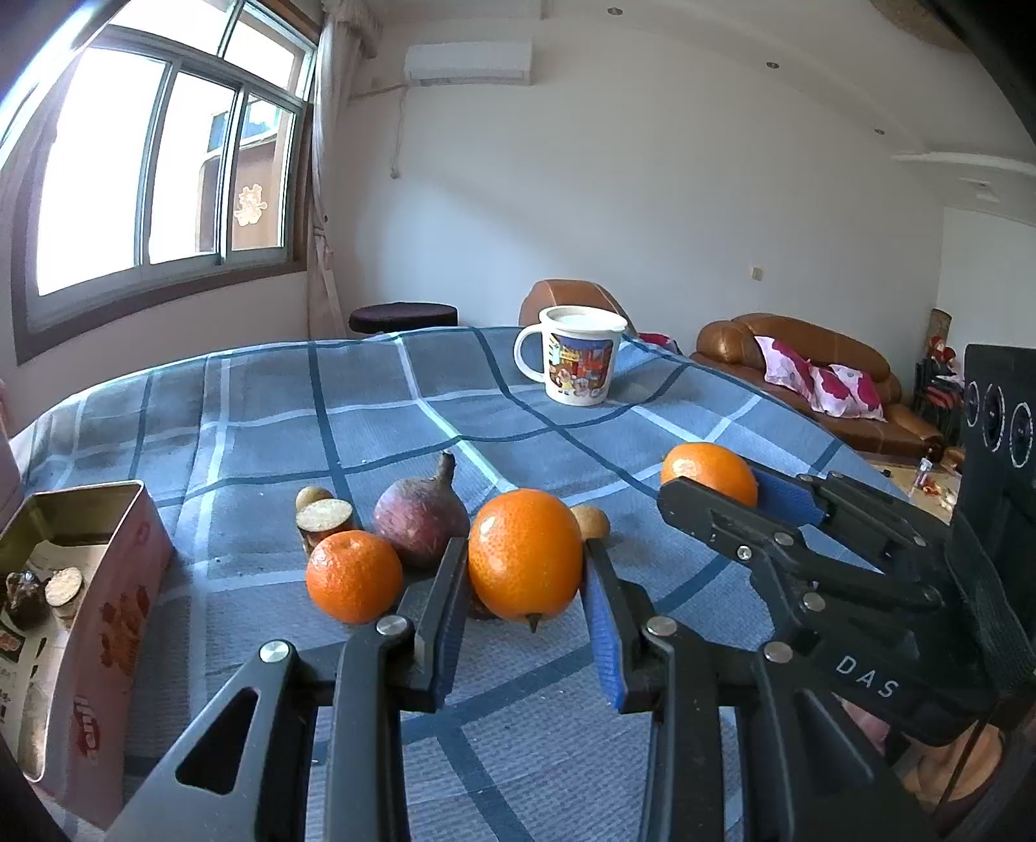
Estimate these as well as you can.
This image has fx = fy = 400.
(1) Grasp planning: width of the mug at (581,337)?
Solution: 0.118 m
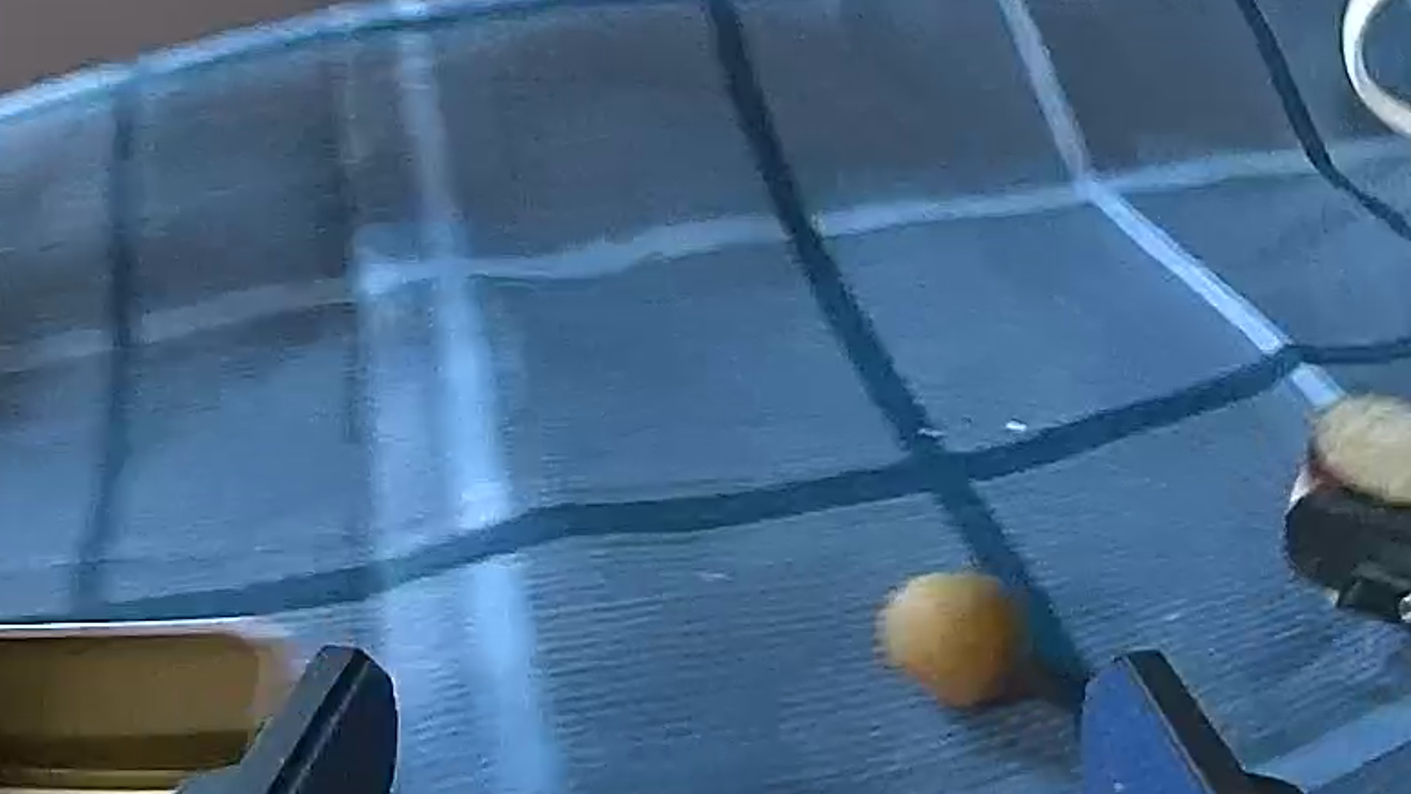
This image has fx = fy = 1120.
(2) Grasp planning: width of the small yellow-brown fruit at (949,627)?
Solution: 0.027 m
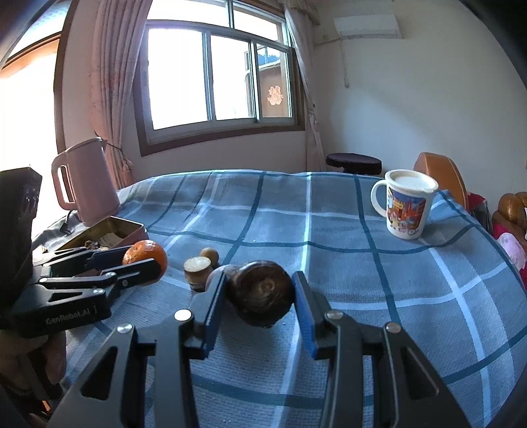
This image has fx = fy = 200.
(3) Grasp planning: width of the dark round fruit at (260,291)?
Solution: 0.037 m
